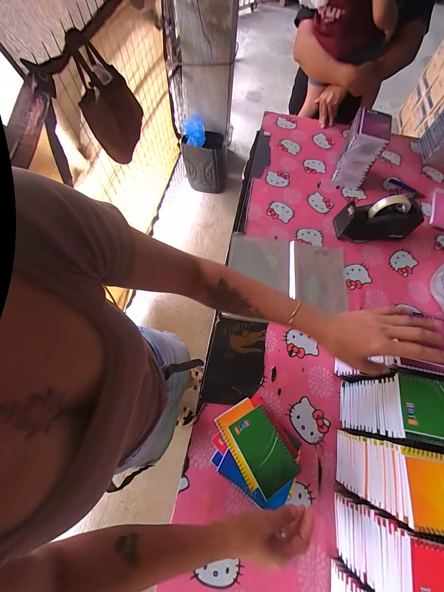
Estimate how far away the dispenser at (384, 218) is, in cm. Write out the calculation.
Edges: (333, 226), (422, 213)
Real size ≈ 25.3 cm
Size in the image = √((422 − 333)² + (226 − 213)²) = 90 px
Focal length ≈ 240 px
Distance from the camera = focal length × real size / size in the image = 240 × 25.3 / 90 = 67.5 cm
